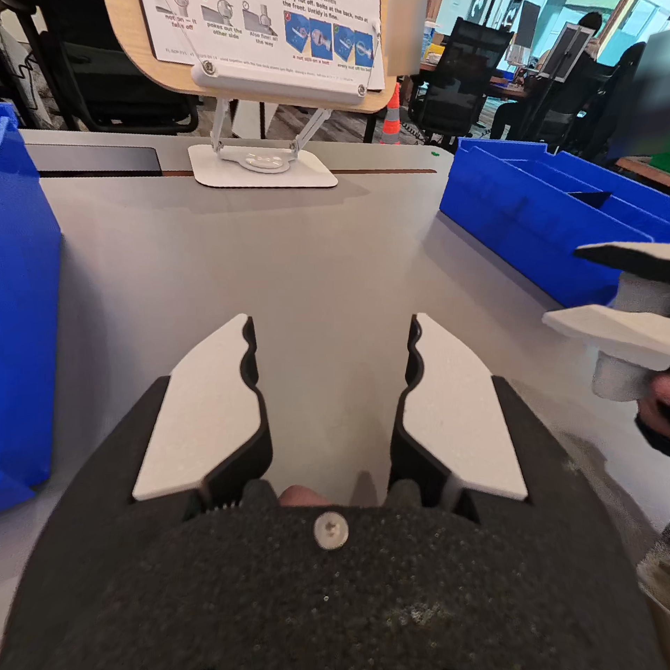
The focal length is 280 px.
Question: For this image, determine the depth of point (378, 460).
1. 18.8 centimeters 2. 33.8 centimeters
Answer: 1.

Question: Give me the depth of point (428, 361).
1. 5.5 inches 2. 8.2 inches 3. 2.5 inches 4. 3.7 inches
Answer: 4.

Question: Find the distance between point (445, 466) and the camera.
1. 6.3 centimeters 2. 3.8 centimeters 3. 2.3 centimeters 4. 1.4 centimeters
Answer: 1.

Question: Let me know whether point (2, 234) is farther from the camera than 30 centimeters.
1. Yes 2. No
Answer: 2.

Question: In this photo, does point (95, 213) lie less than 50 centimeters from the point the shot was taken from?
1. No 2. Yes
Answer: 2.

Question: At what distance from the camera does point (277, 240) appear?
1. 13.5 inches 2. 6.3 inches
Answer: 1.

